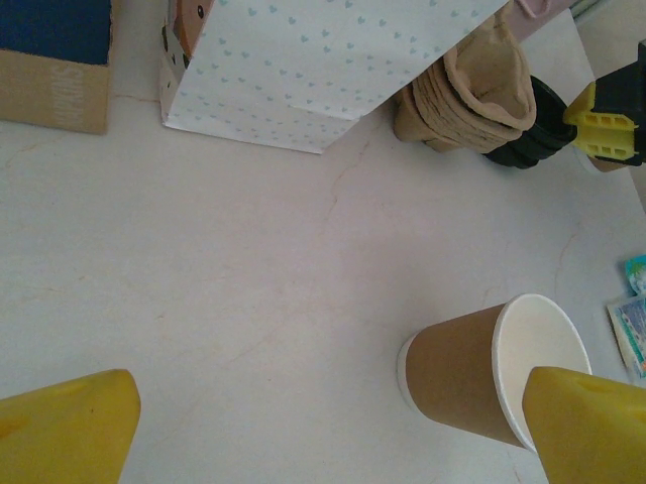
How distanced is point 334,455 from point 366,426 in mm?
29

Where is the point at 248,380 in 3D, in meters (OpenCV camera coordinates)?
(-0.042, 0.078, 0.223)

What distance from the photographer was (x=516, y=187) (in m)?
0.420

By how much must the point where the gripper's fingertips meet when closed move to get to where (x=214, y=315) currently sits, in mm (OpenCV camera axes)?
(-63, 7, 130)

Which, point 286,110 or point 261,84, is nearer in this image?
point 261,84

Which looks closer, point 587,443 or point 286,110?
point 587,443

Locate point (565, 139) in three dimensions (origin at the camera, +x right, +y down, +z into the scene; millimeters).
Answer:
(230, -97, 373)

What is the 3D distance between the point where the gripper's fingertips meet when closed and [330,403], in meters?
0.164

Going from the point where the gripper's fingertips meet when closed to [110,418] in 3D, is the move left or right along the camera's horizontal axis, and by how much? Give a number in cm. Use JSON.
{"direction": "left", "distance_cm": 4.7}

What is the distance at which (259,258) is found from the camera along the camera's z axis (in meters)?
0.247

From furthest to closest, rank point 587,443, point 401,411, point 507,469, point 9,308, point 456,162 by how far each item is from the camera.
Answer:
point 456,162, point 507,469, point 401,411, point 9,308, point 587,443

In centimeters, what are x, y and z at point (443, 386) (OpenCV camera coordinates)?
(7.1, 8.6, 23.3)

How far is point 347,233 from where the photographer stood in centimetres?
28.8

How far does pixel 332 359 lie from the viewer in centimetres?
25.3

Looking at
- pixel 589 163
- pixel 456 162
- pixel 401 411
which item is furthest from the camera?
pixel 589 163

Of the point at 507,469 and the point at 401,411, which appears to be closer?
the point at 401,411

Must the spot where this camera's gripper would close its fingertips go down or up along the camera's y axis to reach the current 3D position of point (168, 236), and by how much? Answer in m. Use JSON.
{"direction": "up", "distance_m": 0.038}

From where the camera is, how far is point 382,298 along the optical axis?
0.943ft

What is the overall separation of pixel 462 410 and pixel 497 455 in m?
0.119

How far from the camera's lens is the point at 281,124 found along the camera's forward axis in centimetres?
24.7

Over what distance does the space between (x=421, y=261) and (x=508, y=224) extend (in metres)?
0.133

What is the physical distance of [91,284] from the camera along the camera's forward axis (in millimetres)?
197

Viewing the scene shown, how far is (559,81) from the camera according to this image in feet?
1.825

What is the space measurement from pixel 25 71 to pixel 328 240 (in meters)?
0.185

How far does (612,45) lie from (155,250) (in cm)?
81.3

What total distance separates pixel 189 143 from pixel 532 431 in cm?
22.8

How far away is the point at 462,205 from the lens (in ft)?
1.197
